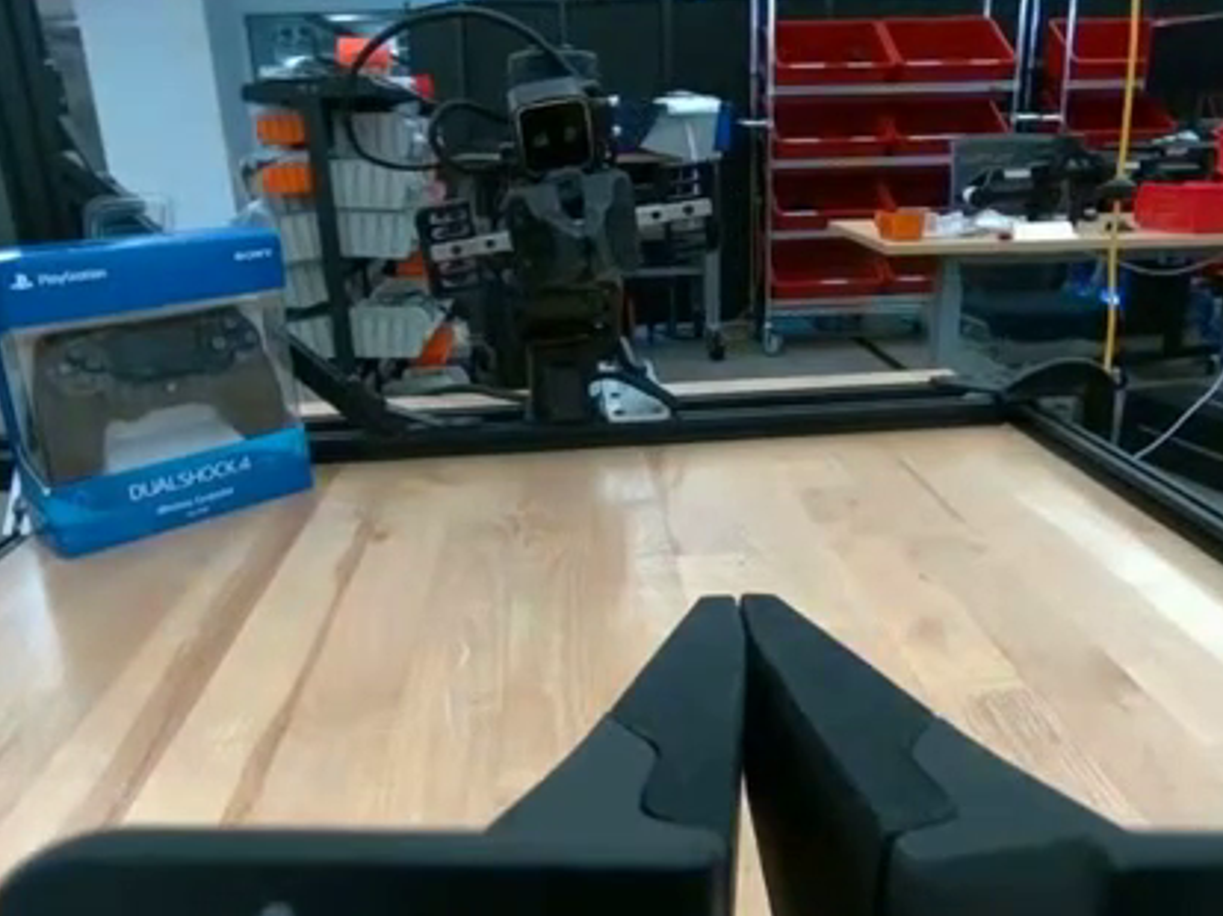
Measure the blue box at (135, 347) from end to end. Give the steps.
Physical span ≈ 18.2 cm
Edge pixels: (121, 240), (161, 530)
Span in pixels = √((161 − 121)² + (530 − 240)²) = 293 px
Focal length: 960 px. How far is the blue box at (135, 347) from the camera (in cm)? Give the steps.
Depth = focal length × physical span / span in pixels = 960 × 18.2 / 293 = 59.6 cm
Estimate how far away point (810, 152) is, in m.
3.97
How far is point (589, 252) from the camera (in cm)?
54.8
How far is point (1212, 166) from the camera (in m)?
3.10
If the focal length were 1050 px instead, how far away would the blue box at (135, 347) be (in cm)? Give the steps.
Depth = focal length × physical span / span in pixels = 1050 × 18.2 / 293 = 65.2 cm
